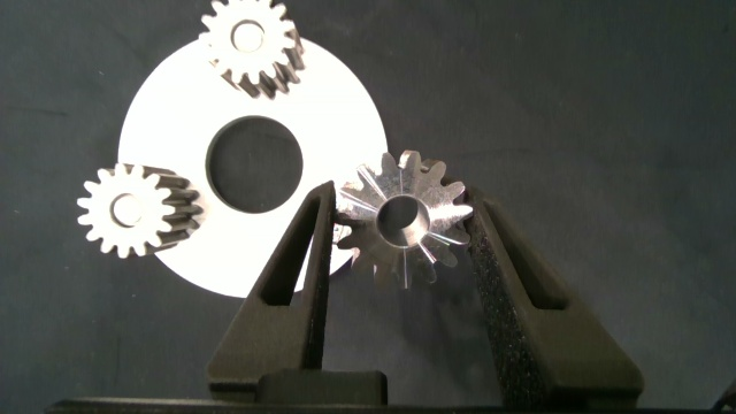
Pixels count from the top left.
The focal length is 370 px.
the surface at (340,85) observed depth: 20 cm
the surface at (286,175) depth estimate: 20 cm
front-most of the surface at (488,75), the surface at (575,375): The surface at (575,375)
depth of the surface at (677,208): 21 cm
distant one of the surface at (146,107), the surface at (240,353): The surface at (146,107)
